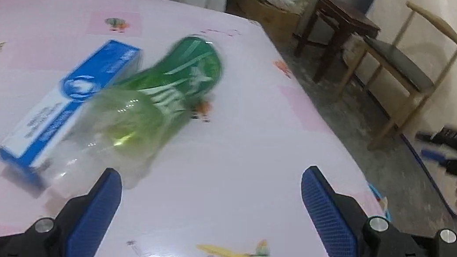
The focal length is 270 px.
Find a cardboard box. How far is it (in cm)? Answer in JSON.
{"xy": [277, 23], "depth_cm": 149.8}
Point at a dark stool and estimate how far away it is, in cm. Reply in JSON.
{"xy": [343, 17], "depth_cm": 127.2}
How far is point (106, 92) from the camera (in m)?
0.20
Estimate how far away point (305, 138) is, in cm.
33.5
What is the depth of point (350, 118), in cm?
132.2
